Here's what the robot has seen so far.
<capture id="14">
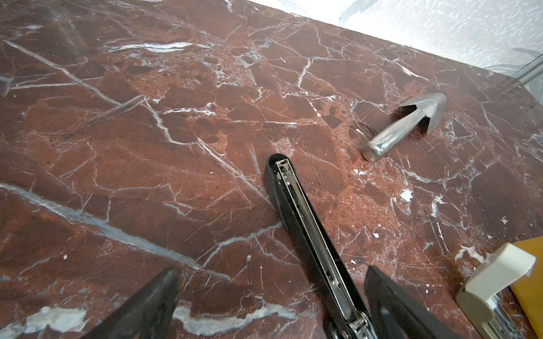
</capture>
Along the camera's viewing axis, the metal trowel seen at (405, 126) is 26 cm out.
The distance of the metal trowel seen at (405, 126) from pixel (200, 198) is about 27 cm.
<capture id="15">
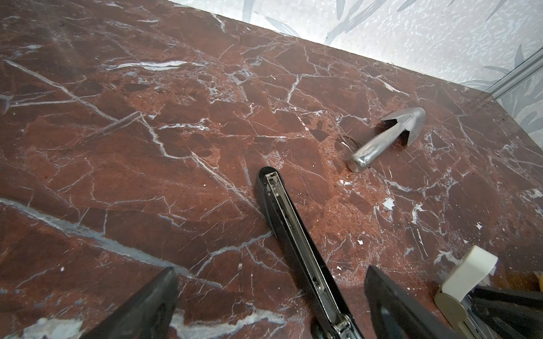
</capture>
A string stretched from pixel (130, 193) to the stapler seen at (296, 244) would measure 16 cm.
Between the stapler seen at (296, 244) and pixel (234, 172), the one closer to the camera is the stapler seen at (296, 244).
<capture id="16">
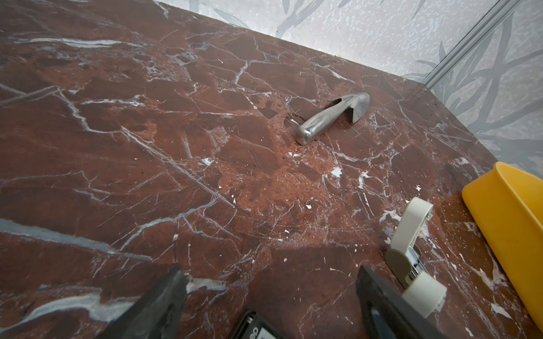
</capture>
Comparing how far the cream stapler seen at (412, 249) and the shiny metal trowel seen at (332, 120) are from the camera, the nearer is the cream stapler.
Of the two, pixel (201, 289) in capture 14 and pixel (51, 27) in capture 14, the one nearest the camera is pixel (201, 289) in capture 14.
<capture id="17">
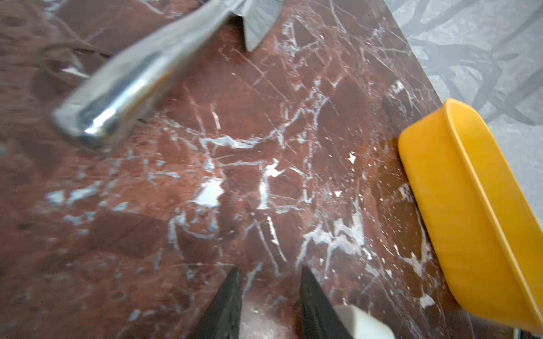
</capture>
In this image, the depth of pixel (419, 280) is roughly 20 cm.
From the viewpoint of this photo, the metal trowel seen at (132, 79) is 10 cm away.
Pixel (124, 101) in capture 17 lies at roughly 9 cm from the camera.
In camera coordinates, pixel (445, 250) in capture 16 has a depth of 25 cm.
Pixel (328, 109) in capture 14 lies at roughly 28 cm from the camera.
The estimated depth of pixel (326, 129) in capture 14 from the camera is 26 cm.
